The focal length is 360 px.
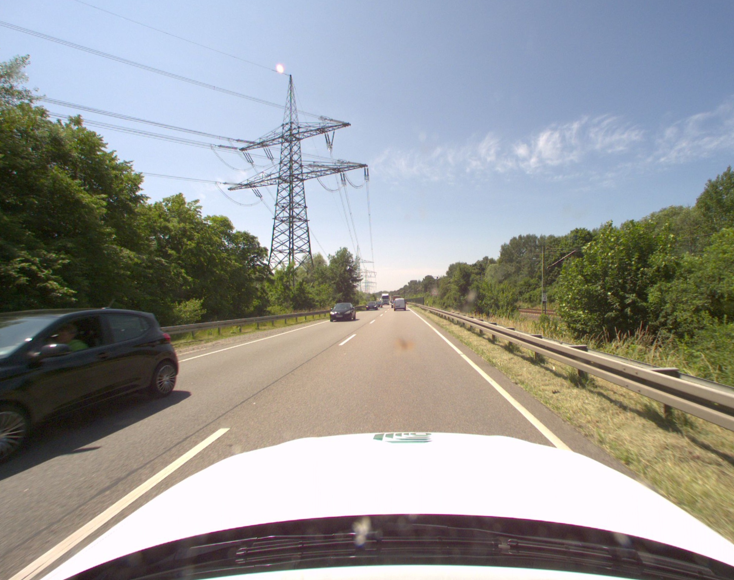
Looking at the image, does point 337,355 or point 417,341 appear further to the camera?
point 417,341

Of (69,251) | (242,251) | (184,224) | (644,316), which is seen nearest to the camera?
(644,316)

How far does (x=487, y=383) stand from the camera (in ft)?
19.9

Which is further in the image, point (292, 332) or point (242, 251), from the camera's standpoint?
point (242, 251)

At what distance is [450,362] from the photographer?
8213 mm

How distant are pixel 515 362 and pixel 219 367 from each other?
683 centimetres

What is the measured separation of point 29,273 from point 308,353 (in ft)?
33.2

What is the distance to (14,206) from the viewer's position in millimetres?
16705

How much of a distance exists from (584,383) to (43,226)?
2155cm

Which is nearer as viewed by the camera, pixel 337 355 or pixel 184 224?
pixel 337 355

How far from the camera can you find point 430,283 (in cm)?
3638

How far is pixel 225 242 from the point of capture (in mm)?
32628

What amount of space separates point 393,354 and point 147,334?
5.72 meters

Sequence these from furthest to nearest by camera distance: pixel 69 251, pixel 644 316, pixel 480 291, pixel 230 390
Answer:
pixel 480 291 → pixel 69 251 → pixel 644 316 → pixel 230 390

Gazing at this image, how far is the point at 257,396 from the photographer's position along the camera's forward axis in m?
5.83

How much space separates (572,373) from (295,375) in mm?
5118

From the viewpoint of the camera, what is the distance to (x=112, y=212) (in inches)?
759

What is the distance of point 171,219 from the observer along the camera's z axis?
28226 mm

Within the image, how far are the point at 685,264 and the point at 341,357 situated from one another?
10.1 meters

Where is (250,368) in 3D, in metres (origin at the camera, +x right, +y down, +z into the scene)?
(-2.61, 1.77, 8.35)

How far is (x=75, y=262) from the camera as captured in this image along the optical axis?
571 inches

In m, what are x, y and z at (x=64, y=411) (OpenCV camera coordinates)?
(-3.49, 1.40, 4.45)

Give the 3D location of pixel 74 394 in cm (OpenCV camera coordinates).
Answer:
(-350, 125, 461)
